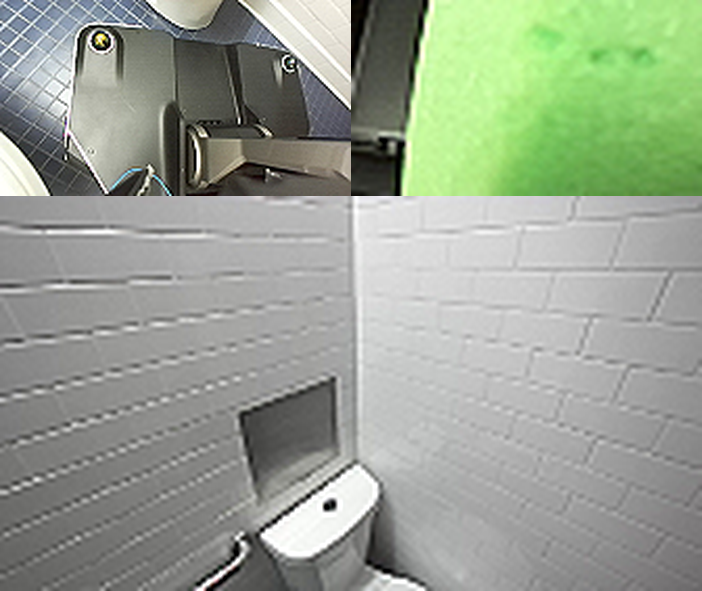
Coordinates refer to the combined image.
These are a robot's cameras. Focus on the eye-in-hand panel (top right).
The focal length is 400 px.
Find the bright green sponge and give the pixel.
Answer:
[626, 107]

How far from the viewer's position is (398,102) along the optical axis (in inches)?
18.45

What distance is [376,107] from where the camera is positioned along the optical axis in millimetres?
471

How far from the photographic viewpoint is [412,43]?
0.487m

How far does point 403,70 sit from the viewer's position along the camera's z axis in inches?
18.85

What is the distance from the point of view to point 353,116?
1.553 ft

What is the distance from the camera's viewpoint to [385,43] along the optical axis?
0.494 metres

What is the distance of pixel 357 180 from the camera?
345 millimetres
